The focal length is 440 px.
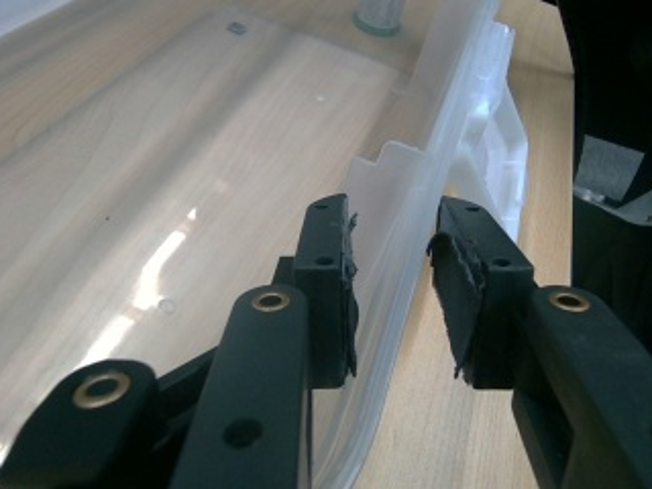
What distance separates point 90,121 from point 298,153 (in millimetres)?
108

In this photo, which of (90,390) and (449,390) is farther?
(449,390)

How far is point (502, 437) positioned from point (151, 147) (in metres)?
0.211

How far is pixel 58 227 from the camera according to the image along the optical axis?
0.646 feet

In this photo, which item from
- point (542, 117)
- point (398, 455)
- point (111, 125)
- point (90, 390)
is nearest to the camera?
point (90, 390)

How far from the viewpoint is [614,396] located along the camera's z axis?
0.052 metres

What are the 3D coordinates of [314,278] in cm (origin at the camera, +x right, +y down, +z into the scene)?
(-0.2, 0.6, 8.2)

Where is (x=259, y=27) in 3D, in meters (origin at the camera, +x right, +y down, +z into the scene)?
(-0.046, -0.155, 0.319)

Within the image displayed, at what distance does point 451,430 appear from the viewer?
168mm

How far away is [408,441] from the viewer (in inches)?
6.43

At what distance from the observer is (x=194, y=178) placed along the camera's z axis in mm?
225

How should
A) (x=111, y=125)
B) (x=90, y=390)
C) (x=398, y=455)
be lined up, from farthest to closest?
(x=111, y=125) > (x=398, y=455) > (x=90, y=390)

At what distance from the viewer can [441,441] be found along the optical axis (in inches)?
6.49

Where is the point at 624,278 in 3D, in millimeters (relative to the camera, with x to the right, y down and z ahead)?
(205, 23, 287)

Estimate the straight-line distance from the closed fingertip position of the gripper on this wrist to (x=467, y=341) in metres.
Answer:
0.036

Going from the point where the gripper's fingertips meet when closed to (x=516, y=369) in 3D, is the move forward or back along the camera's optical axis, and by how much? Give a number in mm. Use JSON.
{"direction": "back", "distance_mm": 26}

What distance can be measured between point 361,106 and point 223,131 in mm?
90

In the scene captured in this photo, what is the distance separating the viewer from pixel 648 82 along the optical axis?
35.2cm

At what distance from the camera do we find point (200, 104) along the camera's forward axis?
25.8 centimetres

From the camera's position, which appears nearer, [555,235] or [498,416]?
[498,416]

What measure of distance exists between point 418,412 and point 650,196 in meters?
0.317

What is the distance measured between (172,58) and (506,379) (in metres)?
0.276

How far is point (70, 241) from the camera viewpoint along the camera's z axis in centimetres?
19.4

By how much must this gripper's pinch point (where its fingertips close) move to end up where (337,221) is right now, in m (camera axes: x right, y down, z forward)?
(-0.011, -0.001, -0.007)

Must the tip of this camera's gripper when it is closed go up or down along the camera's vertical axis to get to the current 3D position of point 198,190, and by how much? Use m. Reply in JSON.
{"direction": "up", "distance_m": 0.022}

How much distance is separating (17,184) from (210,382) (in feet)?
0.644
